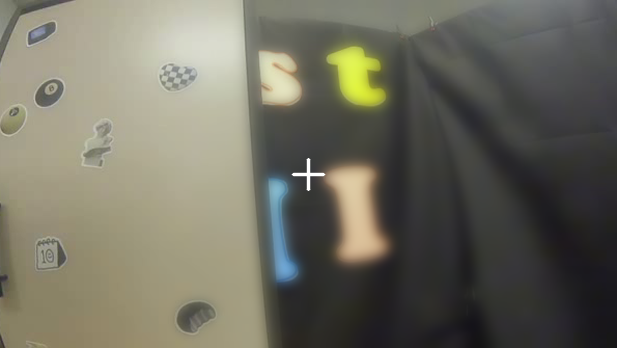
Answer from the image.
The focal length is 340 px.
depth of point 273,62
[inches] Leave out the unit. 46.2
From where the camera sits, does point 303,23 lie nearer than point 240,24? No
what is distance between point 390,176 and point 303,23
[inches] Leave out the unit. 31.1
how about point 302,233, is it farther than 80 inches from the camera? No
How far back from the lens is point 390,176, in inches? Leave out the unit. 41.1
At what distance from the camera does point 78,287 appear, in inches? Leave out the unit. 11.3
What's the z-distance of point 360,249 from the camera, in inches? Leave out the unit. 39.6
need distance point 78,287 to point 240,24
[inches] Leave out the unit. 16.9
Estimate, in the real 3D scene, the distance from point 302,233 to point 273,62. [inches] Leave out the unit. 27.9
